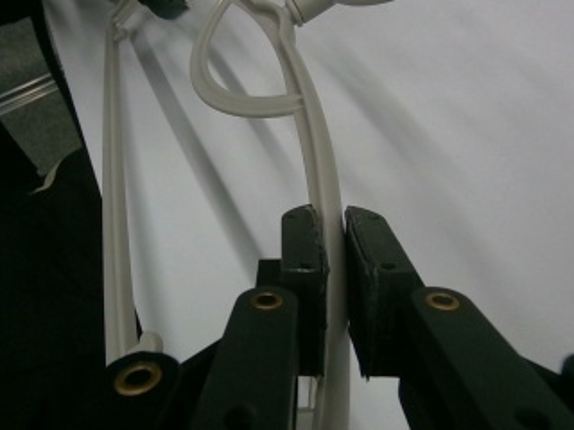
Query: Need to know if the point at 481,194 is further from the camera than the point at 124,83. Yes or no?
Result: no
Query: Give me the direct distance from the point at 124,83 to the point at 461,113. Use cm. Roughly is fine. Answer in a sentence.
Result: From the point at 124,83 to the point at 461,113 it is 23cm.
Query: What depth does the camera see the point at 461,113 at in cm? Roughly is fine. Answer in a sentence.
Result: Seen from the camera, the point at 461,113 lies at a depth of 23cm.
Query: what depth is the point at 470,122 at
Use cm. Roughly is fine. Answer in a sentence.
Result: The estimated depth of the point at 470,122 from the camera is 23cm.
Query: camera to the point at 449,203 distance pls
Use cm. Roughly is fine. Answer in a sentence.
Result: The point at 449,203 lies at roughly 20cm from the camera.
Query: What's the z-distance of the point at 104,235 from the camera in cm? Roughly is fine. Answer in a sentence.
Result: The point at 104,235 has a depth from the camera of 22cm.
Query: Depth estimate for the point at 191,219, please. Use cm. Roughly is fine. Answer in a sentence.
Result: From the viewpoint of this photo, the point at 191,219 is 22cm away.
